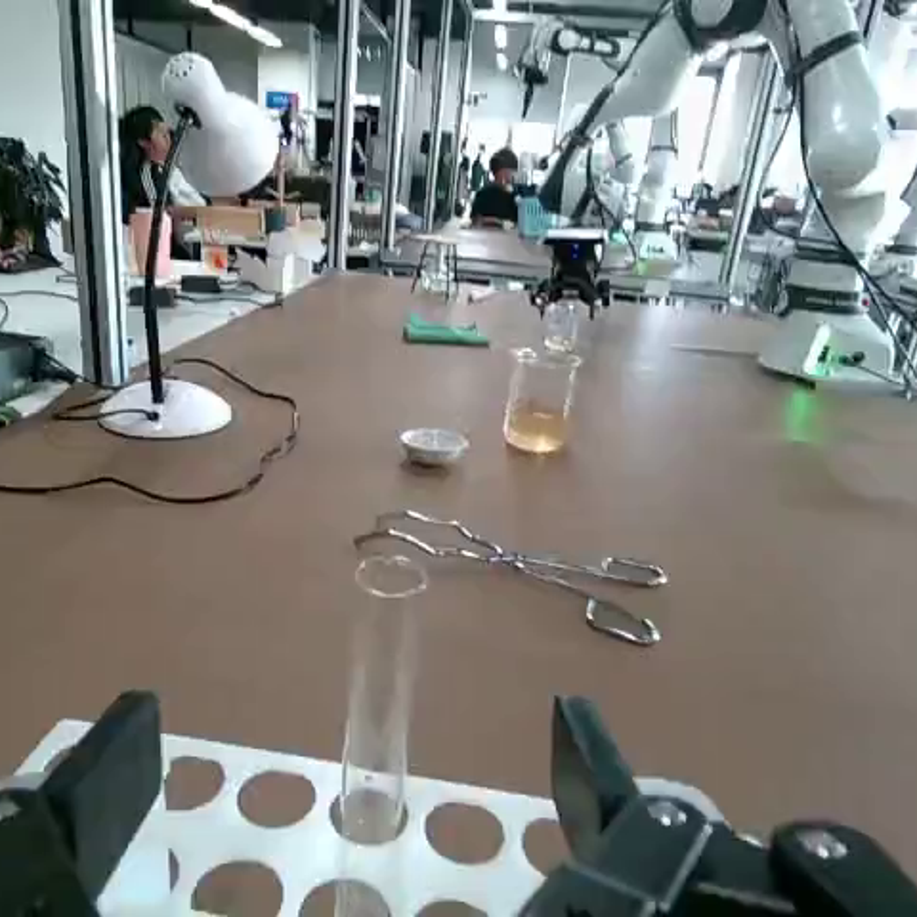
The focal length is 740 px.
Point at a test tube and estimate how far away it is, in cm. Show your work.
Pixel: (392, 581)
Edge pixels: (348, 697), (411, 702)
Size in the image = sqrt((411 - 348)^2 + (702 - 697)^2) = 63 px
Physical size: about 2.1 cm
Distance from the camera = focal length * physical size / size in the image = 740 * 2.1 / 63 = 24.7 cm
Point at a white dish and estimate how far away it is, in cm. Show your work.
Pixel: (426, 447)
Edge pixels: (404, 447), (467, 447)
Size in the image = 467 - 404 = 63 px
Physical size: about 6.2 cm
Distance from the camera = focal length * physical size / size in the image = 740 * 6.2 / 63 = 72.8 cm
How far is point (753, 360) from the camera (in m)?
1.349
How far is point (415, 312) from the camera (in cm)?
153.1
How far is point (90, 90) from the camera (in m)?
0.784
